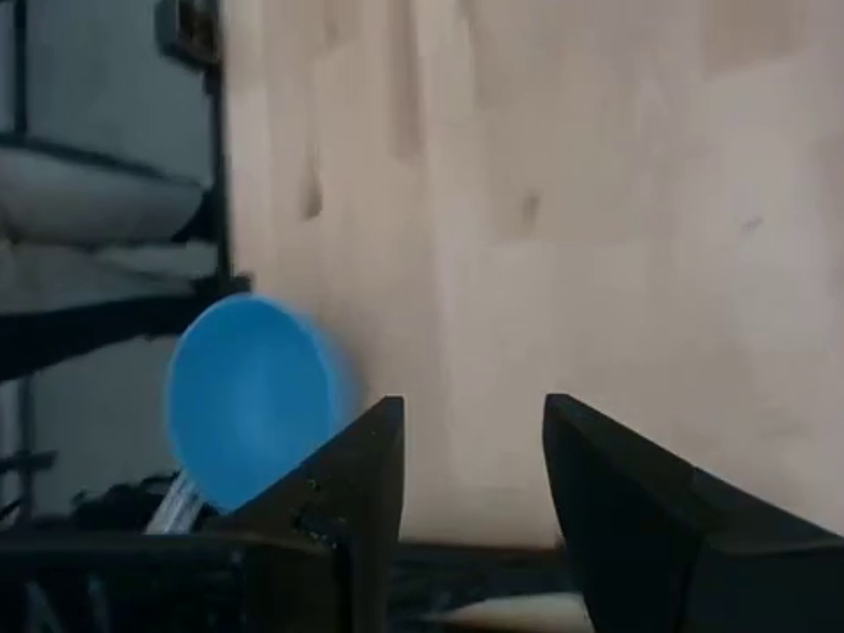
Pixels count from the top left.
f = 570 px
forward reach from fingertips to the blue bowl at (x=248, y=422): 11.5 inches
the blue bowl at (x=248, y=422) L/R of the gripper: Left
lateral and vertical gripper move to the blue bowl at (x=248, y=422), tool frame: Left 5.7 inches, down 6.9 inches
